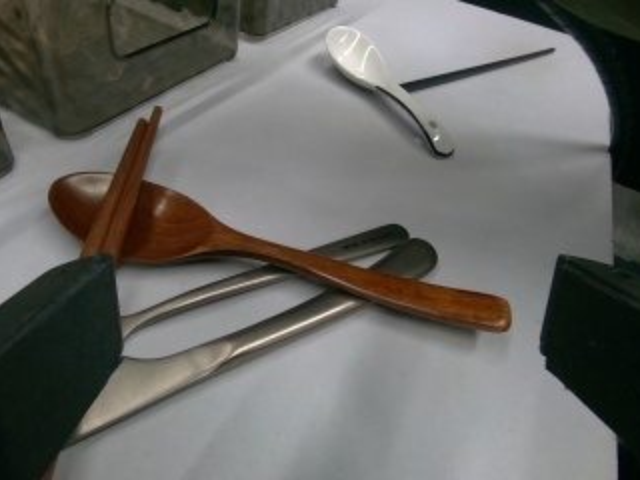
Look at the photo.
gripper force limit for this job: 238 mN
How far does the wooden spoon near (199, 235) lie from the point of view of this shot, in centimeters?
It's 16.9 cm away.

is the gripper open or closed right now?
it's open, with a wide gap between the two dark jaws.

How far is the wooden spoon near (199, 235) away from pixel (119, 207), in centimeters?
Straight line: 3.2 cm.

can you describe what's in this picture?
a wooden spoon, reddish-brown chopsticks, metal cutlery and a white spoon with a thin dark stick lie on a white table, with clear containers at the back and dark gripper jaws at the sides.

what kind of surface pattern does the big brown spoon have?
it has a wood grain look with a glossy finish.

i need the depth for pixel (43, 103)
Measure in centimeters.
About 19.7 cm.

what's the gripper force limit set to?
238 mN

